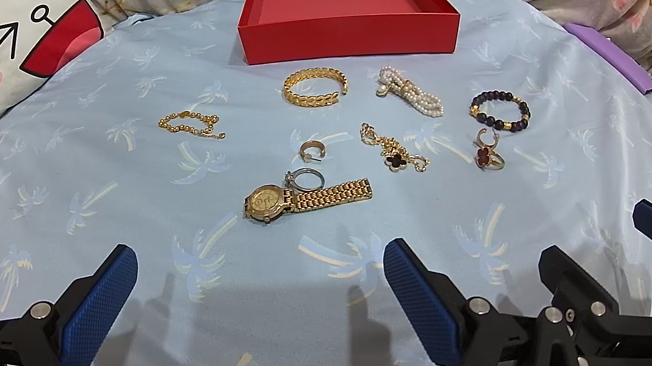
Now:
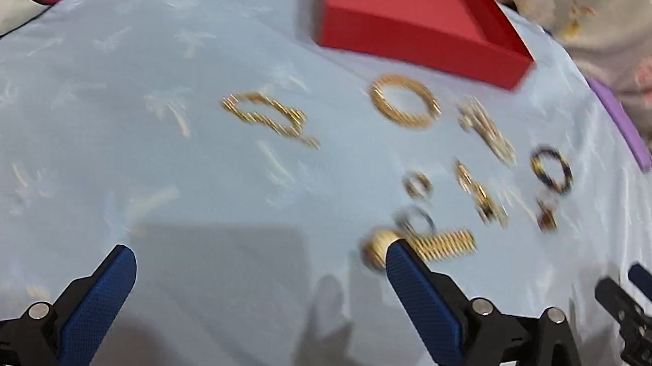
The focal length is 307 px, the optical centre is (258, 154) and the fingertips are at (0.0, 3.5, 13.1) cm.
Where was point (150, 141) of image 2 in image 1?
[106, 158]
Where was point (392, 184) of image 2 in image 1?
[288, 154]
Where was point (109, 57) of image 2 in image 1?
[88, 108]
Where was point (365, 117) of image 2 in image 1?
[275, 109]
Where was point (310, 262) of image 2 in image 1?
[200, 218]
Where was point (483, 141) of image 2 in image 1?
[403, 102]
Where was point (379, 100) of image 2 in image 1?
[288, 92]
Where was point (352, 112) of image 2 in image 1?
[264, 108]
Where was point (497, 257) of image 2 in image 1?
[407, 200]
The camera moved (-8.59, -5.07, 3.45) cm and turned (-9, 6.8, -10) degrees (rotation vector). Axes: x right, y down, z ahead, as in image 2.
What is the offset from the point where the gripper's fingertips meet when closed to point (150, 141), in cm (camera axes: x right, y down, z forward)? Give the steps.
Same point in image 1: (106, 158)
Lens distortion: too large to triangulate
Depth by eye ≈ 18.8 cm
Right of the camera ≈ -6.9 cm
Down from the camera ≈ -0.8 cm
Offset = (right, down, depth) - fingertips = (-6.9, -0.8, 18.8) - (0.0, 3.5, 13.1) = (-6.9, -4.3, 5.7) cm
Would the fingertips close on that exact spot? no
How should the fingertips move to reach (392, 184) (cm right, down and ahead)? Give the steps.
Same point in image 1: (288, 154)
Lens distortion: too large to triangulate
Depth by eye ≈ 17.6 cm
Right of the camera ≈ 8.3 cm
Down from the camera ≈ 1.9 cm
Offset = (right, down, depth) - fingertips = (8.3, 1.9, 17.6) - (0.0, 3.5, 13.1) = (8.3, -1.6, 4.5) cm
Would the fingertips close on that exact spot? no
